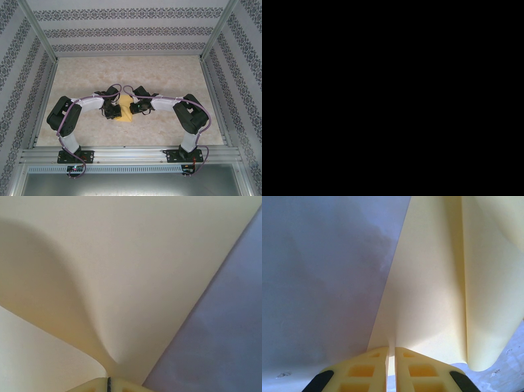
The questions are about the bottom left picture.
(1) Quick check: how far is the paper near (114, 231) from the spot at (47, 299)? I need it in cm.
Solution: Around 3.8 centimeters
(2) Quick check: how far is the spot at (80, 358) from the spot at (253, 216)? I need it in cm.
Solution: Around 7.7 centimeters
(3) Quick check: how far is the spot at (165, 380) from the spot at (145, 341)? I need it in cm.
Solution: Around 1.5 centimeters
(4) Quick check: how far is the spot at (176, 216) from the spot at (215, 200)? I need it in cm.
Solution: Around 1.3 centimeters
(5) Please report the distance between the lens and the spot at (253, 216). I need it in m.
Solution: Around 0.082 meters
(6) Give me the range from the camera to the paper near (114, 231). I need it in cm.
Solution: Around 9.5 centimeters
